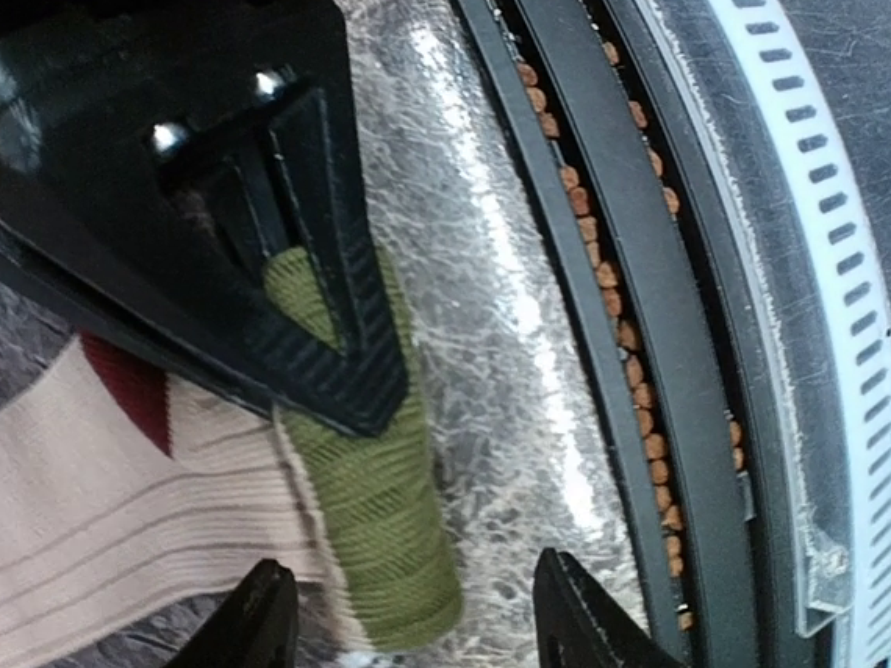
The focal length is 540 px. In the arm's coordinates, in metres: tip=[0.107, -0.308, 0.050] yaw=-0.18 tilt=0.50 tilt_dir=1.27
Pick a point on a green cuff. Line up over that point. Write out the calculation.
Green cuff: pixel (371, 523)
Where the gripper would land: (417, 582)
Offset right in the picture ~ -0.009 m
Offset up in the picture ~ 0.014 m
Picture right, in the arm's axes = (cos(yaw), sin(yaw)) = (cos(-0.18), sin(-0.18)) = (0.984, -0.179)
Picture up, in the arm's axes = (-sin(yaw), cos(yaw)) = (0.179, 0.984)
Move = offset right * picture right + offset up * picture up = -0.009 * (0.984, -0.179) + 0.014 * (0.179, 0.984) = (-0.006, 0.015) m
Goal = tip + move = (0.107, -0.308) + (-0.006, 0.015) = (0.101, -0.293) m
Distance to move = sqrt((-0.006)**2 + 0.015**2) = 0.016 m
Already lined up (within 0.02 m)? 0.016 < 0.02, so yes
